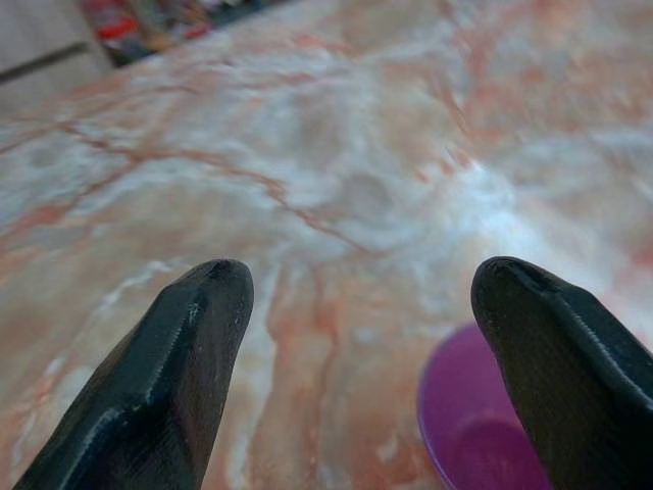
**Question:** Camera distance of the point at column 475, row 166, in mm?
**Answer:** ~355 mm

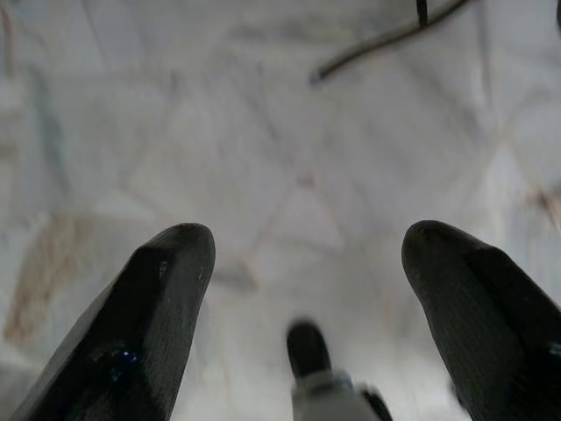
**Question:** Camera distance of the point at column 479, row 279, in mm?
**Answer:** ~66 mm

